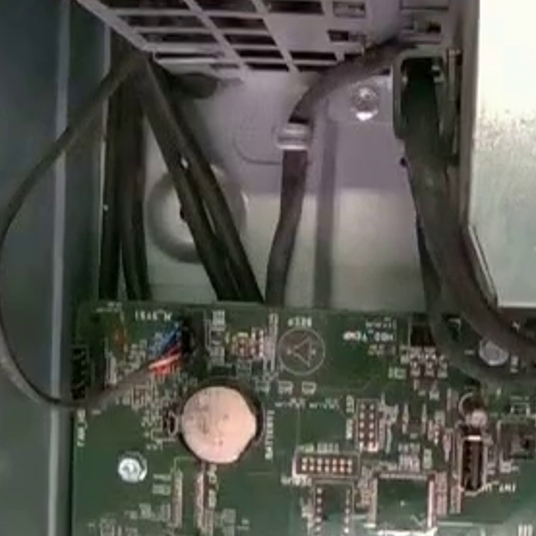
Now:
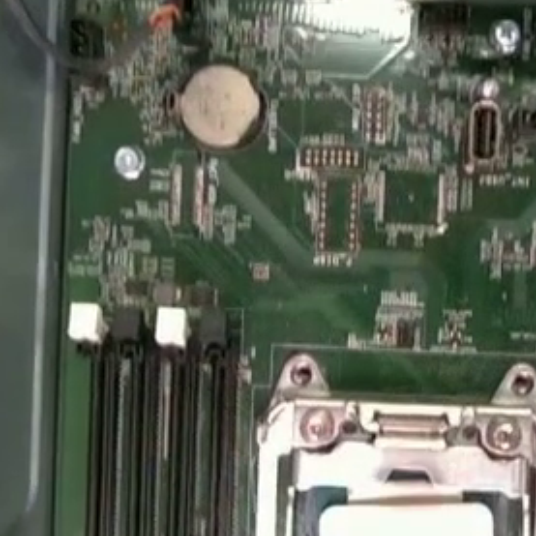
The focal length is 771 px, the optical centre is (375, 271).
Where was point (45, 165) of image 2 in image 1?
[51, 480]
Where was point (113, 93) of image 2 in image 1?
[115, 401]
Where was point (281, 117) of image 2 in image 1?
[277, 426]
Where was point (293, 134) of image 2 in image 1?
[288, 443]
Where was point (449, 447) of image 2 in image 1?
out of view
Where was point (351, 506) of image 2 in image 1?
out of view
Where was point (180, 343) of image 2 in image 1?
out of view
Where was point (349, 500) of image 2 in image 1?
out of view
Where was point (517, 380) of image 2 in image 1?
out of view
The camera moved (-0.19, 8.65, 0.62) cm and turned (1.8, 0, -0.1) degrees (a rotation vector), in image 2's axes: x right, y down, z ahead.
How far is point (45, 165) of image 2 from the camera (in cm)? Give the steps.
Match in image 1: (51, 480)
Lens distortion: small
Without the rotation = (51, 480) rotated by (-1.8, 0, 0.1) degrees = (48, 506)
Parallax in y = 506 - 165 = 341 px
Pixels from centre = 506 - 271 = 235 px
Depth = (focal length * move down - pixels from centre * move ahead) / parallax = (771 * 8.65 - 235 * 0.62) / 341 = (6669.15 - 145.7) / 341 = 6523.45 / 341 = 19.1 cm
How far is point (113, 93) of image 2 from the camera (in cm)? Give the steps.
Match in image 1: (115, 401)
Lens distortion: small
Without the rotation = (115, 401) rotated by (-1.8, 0, 0.1) degrees = (113, 426)
Parallax in y = 426 - 93 = 333 px
Pixels from centre = 426 - 271 = 155 px
Depth = (focal length * move down - pixels from centre * move ahead) / parallax = (771 * 8.65 - 155 * 0.62) / 333 = (6669.15 - 96.1) / 333 = 6573.05 / 333 = 19.7 cm
